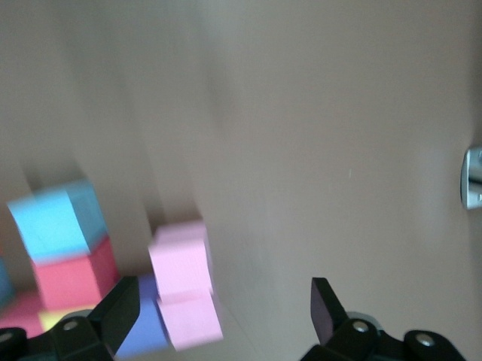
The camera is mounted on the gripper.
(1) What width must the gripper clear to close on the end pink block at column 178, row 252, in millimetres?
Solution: approximately 60 millimetres
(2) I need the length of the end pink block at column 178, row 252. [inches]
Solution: approximately 3.5 inches
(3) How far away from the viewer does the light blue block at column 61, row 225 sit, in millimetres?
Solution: approximately 297 millimetres
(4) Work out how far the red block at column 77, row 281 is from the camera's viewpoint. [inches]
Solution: approximately 12.3 inches
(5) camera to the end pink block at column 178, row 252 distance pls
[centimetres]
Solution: approximately 31.7 centimetres
